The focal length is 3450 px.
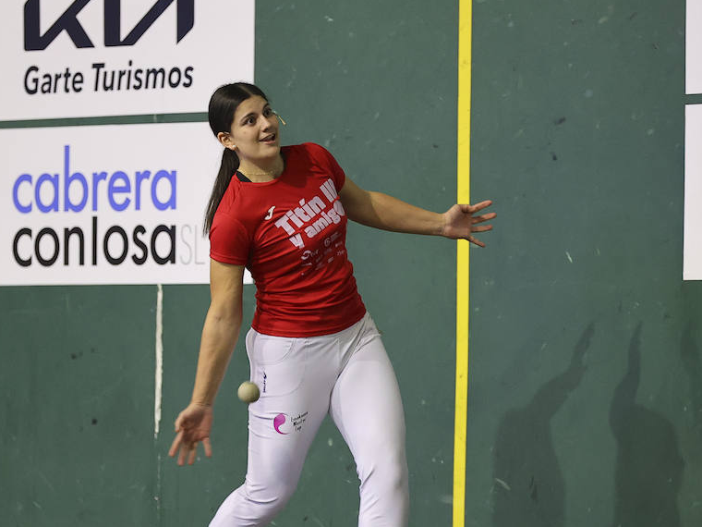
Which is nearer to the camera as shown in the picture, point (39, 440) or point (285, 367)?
point (285, 367)

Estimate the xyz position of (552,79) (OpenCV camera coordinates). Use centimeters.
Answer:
(69, -63, 1178)

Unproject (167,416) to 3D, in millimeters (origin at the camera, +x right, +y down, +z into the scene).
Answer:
(-683, 570, 12839)

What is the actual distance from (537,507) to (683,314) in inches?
34.8

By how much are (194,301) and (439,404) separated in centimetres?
119

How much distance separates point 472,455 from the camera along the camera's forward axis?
11.9m

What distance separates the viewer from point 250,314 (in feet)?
41.7

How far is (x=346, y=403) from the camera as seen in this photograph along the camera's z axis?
10.3 meters

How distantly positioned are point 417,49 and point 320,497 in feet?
5.41

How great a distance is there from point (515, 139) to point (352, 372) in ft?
5.87

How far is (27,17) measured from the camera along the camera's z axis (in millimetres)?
13321

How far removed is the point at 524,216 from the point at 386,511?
2034 millimetres

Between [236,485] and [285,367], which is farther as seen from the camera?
[236,485]

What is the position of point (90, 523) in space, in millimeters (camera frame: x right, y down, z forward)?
(-985, 982, 13003)

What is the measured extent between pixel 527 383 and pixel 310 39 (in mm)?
1599

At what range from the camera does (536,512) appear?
11.7 m

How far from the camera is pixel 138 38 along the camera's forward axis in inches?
510

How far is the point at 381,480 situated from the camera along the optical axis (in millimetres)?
10083

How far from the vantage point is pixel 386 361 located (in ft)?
34.3

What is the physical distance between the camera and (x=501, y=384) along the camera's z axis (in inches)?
467

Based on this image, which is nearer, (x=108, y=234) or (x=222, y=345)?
(x=222, y=345)
